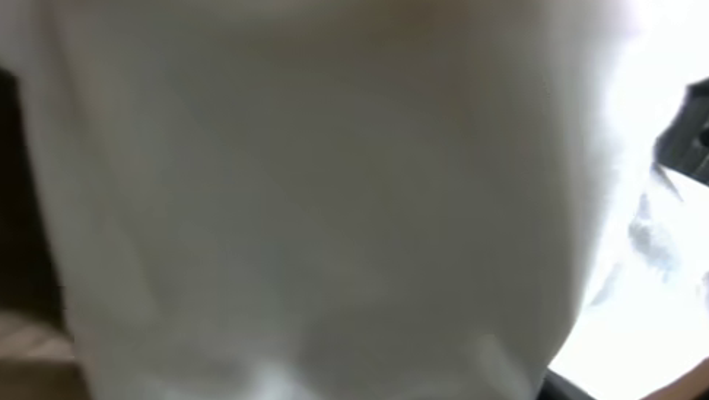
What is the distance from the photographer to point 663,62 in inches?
3.26

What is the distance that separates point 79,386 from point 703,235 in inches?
8.33

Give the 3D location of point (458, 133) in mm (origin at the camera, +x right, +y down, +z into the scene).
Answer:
(15, -9, 68)

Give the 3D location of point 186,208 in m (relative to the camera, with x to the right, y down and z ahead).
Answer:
(-0.022, 0.001, 0.062)

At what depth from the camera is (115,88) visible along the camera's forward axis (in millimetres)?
58

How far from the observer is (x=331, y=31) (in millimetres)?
62

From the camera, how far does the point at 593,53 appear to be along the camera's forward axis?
0.074m

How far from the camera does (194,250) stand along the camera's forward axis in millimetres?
63

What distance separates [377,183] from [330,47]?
0.062 feet

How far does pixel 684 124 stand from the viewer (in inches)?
3.64

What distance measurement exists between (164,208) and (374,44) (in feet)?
0.114

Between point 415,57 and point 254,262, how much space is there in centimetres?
3.5

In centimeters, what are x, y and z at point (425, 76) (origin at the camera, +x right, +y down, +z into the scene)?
(1.0, -1.7, 6.5)

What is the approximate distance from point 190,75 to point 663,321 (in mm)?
218

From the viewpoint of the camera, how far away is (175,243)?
6.3 cm

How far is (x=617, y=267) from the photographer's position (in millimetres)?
160

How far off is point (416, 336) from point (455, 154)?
0.028 metres

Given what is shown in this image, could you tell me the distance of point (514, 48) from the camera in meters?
0.068
